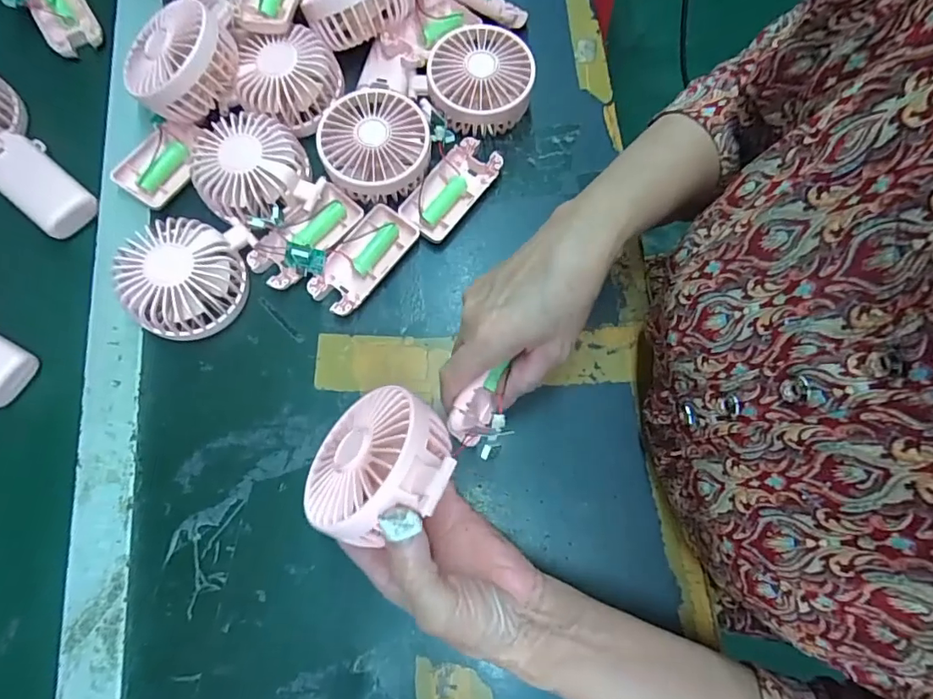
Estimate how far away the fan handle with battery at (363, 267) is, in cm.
40.1
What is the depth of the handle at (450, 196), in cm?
42.1
